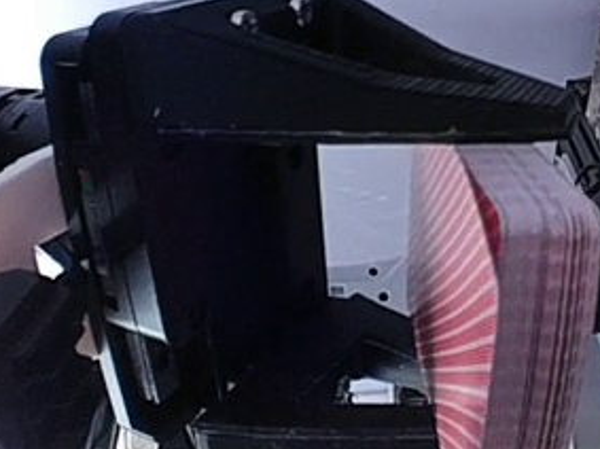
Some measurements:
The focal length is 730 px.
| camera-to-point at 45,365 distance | 11.4 centimeters |
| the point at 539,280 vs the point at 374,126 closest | The point at 539,280 |
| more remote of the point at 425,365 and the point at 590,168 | The point at 590,168 |
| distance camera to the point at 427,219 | 15.3 centimeters |
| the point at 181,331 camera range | 15.7 centimeters |
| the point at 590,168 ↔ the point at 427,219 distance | 44.1 centimeters |
